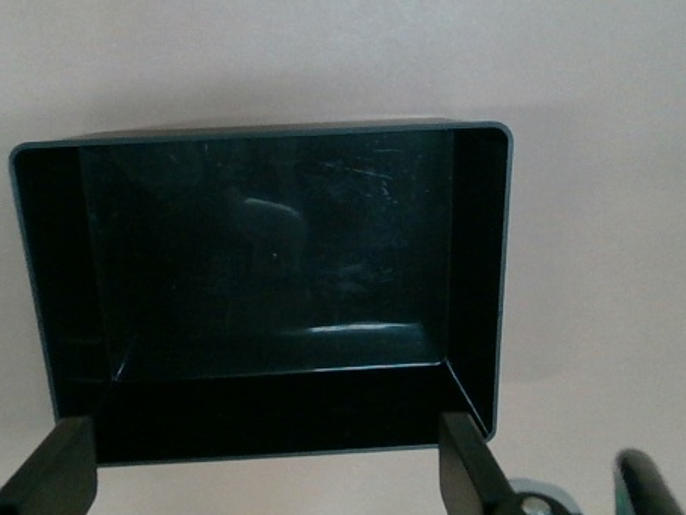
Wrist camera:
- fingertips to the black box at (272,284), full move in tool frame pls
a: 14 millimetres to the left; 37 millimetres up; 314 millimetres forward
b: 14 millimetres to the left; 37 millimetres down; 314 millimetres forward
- b
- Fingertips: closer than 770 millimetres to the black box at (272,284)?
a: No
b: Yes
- b
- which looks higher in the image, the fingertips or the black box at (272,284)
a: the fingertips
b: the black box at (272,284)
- b
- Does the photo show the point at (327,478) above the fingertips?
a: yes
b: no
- b
